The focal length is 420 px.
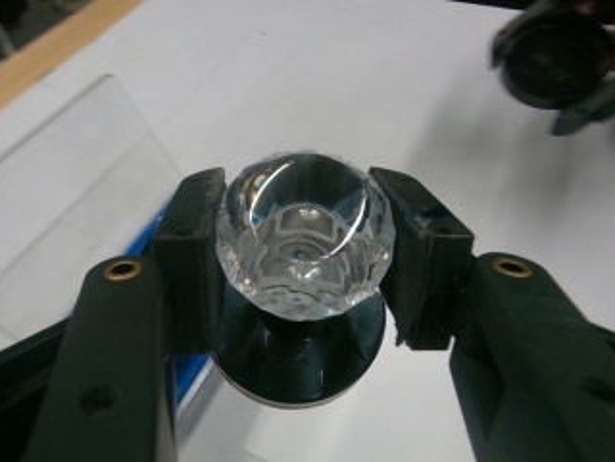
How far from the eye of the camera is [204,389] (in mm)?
215

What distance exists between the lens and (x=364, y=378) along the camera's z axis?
22.1 cm

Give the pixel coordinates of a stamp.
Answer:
(304, 247)

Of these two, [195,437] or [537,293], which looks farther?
[195,437]

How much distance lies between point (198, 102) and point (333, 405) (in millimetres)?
269

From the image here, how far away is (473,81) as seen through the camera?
37.3 centimetres

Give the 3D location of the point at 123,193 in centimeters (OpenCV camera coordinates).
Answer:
(-13.2, -2.7, 29.0)

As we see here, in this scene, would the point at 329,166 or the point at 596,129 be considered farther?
the point at 596,129

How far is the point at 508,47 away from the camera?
235mm

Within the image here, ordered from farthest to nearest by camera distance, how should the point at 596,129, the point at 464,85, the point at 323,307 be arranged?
the point at 464,85 → the point at 596,129 → the point at 323,307

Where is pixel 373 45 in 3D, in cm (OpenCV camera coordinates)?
(6.3, -17.9, 40.8)

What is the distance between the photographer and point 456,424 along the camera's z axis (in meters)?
0.21

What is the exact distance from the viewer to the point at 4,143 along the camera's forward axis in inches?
12.88

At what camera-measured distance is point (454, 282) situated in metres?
0.09

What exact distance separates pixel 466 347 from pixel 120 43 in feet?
1.50

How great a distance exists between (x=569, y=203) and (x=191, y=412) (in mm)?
274

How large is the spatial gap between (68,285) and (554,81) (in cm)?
30.0

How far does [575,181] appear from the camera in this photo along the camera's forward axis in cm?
30.5
